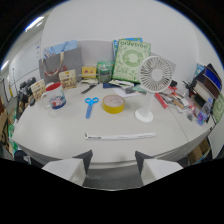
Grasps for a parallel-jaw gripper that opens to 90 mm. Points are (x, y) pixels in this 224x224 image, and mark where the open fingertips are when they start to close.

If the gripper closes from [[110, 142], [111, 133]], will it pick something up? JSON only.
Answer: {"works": true}

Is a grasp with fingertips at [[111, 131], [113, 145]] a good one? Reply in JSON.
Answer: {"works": true}

